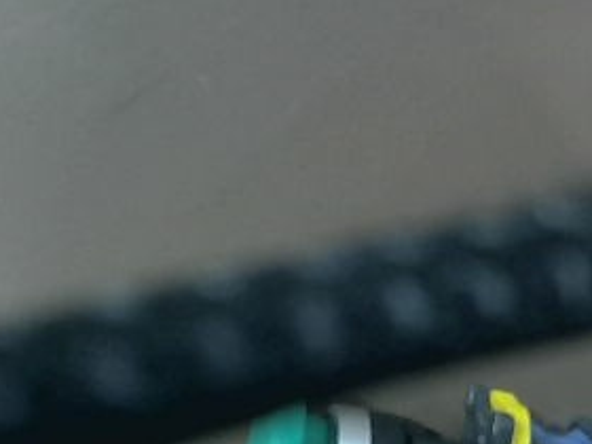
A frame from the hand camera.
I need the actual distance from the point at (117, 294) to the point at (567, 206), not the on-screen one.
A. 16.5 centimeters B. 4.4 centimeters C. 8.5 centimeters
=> C
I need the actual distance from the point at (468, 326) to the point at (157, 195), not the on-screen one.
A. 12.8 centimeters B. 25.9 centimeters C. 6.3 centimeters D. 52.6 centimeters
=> C
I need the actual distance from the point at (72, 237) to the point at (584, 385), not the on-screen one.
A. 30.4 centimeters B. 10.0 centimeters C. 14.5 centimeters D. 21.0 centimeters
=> B
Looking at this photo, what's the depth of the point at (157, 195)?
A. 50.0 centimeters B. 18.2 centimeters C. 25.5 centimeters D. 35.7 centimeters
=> B
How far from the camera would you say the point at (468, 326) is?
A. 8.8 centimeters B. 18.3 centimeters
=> B
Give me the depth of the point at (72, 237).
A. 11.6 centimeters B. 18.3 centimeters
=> B
